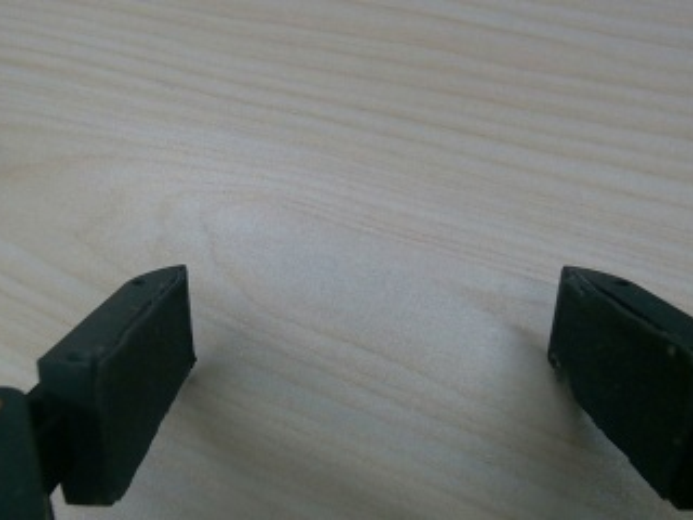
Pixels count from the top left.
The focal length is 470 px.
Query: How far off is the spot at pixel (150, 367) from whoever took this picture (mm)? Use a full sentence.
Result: The distance from the camera to the spot at pixel (150, 367) is 71 millimetres.
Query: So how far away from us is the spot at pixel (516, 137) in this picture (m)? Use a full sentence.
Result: The depth of the spot at pixel (516, 137) is 0.136 metres.
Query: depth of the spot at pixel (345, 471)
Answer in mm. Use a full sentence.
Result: The distance from the camera to the spot at pixel (345, 471) is 93 millimetres.
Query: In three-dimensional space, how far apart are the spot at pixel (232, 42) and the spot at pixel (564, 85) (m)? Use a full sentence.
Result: From the spot at pixel (232, 42) to the spot at pixel (564, 85) it is 0.109 metres.
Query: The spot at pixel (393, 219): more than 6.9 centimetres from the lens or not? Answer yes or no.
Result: yes
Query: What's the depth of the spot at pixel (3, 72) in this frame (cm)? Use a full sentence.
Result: The camera is separated from the spot at pixel (3, 72) by 15.4 centimetres.
